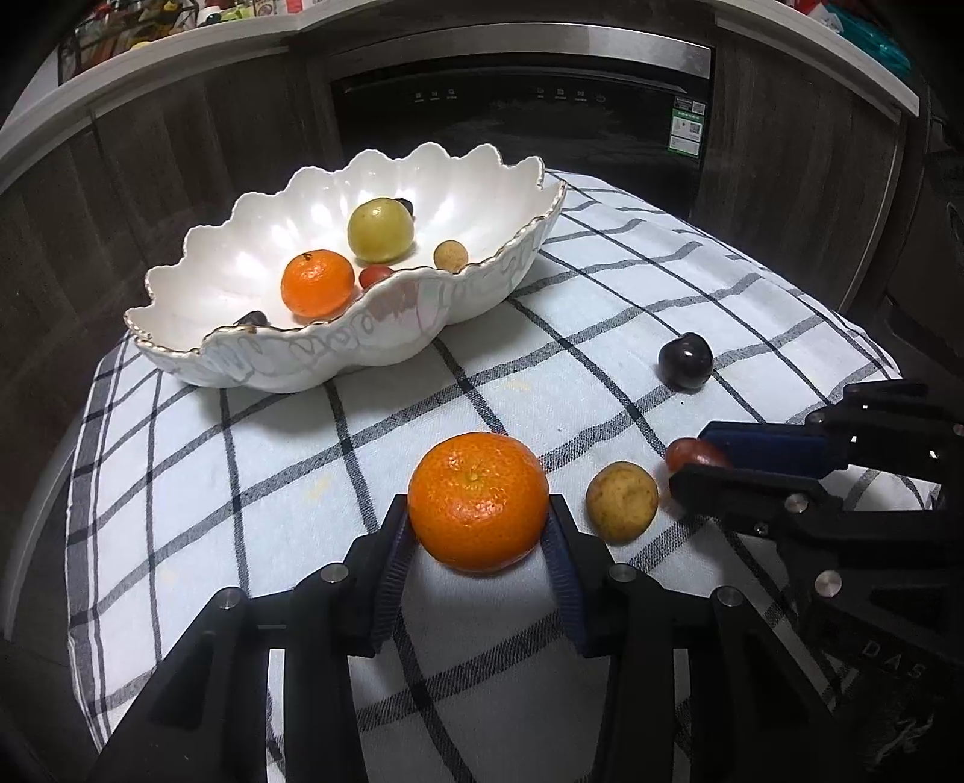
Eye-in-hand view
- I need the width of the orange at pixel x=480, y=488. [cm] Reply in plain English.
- A gripper closing on the orange at pixel x=480, y=488 needs an opening of about 4.2 cm.
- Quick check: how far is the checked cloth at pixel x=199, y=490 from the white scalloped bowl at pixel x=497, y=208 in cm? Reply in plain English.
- Going straight from the checked cloth at pixel x=199, y=490 to the white scalloped bowl at pixel x=497, y=208 covers 26.2 cm.
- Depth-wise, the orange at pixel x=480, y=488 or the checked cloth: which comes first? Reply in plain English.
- Between the checked cloth and the orange at pixel x=480, y=488, the nearer to the camera turns out to be the orange.
